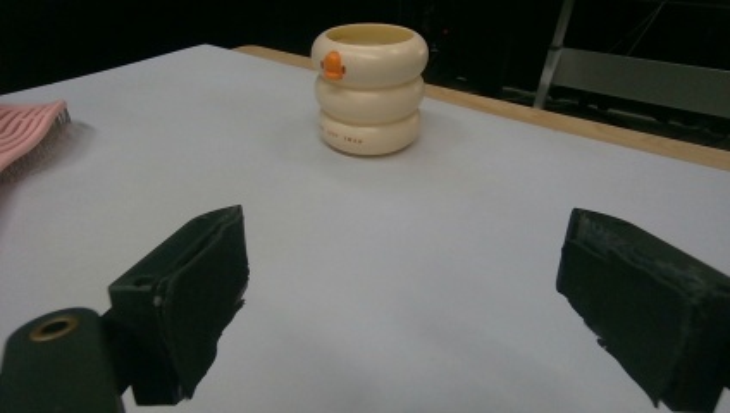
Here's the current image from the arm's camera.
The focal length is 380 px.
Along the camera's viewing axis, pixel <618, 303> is 0.073 metres out.
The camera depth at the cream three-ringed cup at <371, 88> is 0.308 metres.
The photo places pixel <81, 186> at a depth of 0.313 metres.
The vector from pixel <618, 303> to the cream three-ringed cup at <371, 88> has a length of 0.265 metres.
